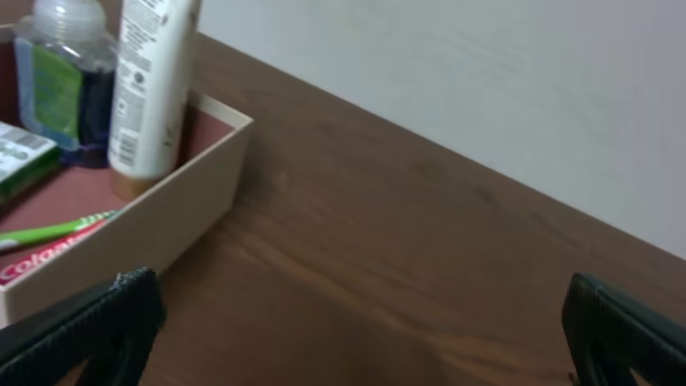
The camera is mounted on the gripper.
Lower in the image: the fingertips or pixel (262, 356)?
pixel (262, 356)
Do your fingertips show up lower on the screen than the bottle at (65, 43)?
yes
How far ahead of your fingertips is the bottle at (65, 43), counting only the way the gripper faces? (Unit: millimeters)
217 mm
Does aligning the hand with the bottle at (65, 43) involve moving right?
no
